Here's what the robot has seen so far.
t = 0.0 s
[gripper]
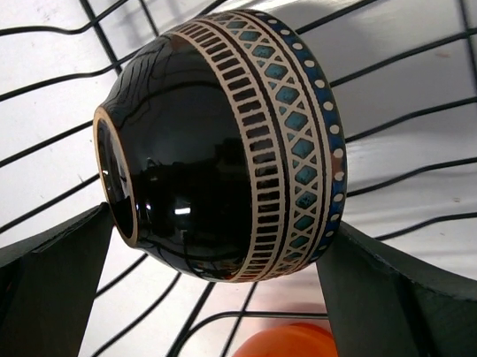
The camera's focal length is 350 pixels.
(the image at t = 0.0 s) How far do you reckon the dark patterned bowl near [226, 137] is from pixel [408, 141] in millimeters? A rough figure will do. 125 mm.
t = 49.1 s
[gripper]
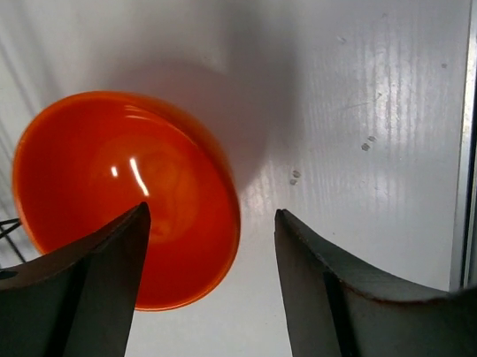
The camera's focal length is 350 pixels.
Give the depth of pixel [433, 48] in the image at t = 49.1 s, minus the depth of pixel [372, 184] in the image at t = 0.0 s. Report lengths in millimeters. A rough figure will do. -36 mm.
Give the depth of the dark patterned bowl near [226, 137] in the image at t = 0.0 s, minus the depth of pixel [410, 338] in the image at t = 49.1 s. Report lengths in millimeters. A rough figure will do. 44 mm.
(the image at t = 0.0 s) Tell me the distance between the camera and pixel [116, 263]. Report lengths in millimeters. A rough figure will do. 337 mm.
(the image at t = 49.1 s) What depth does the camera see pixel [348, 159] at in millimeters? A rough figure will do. 188 mm.
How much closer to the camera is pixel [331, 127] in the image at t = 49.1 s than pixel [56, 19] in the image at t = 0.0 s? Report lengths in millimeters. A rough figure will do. 49 mm.
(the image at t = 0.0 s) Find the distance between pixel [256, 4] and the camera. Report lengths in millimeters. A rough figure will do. 177 mm.
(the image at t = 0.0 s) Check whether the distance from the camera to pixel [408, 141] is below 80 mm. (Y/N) N.
